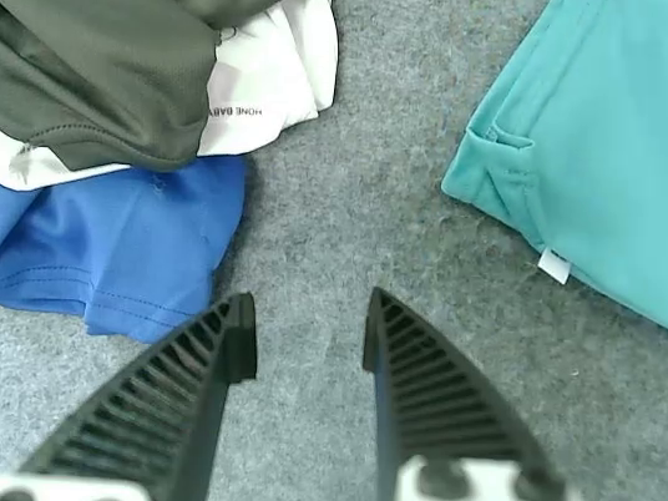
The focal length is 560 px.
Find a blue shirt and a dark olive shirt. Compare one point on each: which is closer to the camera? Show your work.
Blue shirt: pixel (104, 236), depth ≈ 25.3 cm
Dark olive shirt: pixel (104, 19), depth ≈ 22.9 cm
Depths: 22.9 < 25.3
Closer: dark olive shirt
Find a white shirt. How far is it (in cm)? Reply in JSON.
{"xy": [271, 67], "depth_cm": 27.2}
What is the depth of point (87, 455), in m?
0.08
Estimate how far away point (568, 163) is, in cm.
26.6
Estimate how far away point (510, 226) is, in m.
0.28
